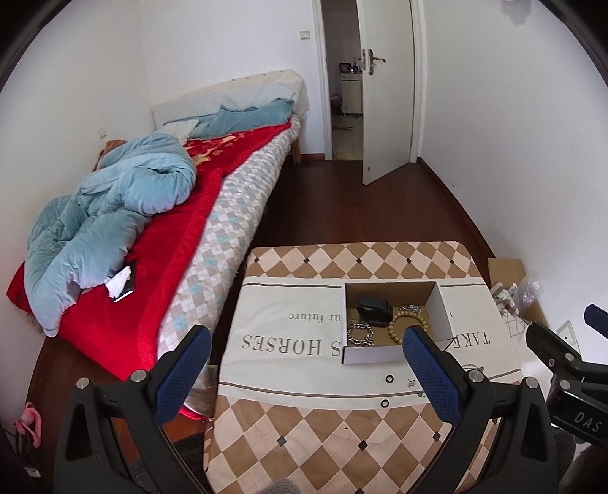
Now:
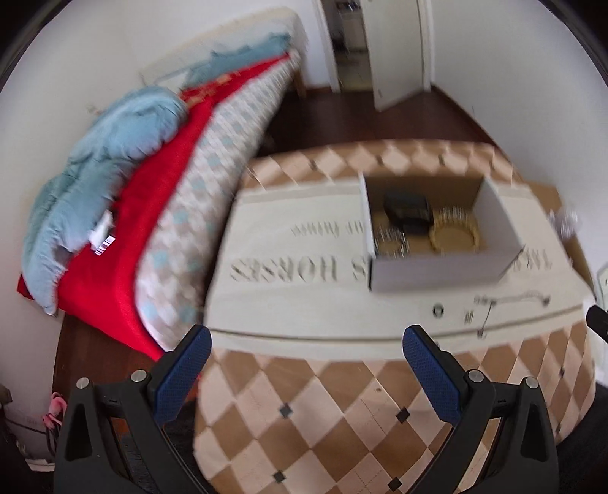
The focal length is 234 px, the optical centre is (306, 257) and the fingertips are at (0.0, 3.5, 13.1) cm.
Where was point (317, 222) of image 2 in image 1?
[308, 313]
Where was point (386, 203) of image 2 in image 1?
[358, 304]
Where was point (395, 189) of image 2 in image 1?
[366, 294]
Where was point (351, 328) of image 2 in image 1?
[328, 388]
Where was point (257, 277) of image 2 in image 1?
[262, 349]
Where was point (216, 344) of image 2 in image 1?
[230, 394]
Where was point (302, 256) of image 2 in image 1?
[296, 338]
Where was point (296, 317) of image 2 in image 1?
[290, 379]
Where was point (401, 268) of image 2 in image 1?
[364, 352]
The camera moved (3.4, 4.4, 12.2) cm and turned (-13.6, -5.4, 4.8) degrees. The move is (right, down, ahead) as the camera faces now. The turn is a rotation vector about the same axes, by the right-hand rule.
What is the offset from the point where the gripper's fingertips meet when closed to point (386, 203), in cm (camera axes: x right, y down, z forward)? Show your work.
In image 1: (358, 304)
Lens distortion: too large to triangulate
Estimated depth ≈ 25.7 cm
Right of the camera ≈ 9.4 cm
Down from the camera ≈ -6.4 cm
Offset = (right, down, depth) − fingertips = (9.4, -6.4, 25.7) − (0.0, 3.5, 13.1) = (9.4, -9.9, 12.6) cm
Between the fingers? no
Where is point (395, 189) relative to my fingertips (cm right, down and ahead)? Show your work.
In image 1: (366, 294)
Lens distortion: too large to triangulate
Estimated depth ≈ 27.4 cm
Right of the camera ≈ 11.5 cm
Down from the camera ≈ -8.8 cm
Offset = (right, down, depth) − fingertips = (11.5, -8.8, 27.4) − (0.0, 3.5, 13.1) = (11.5, -12.3, 14.3) cm
Between the fingers? no
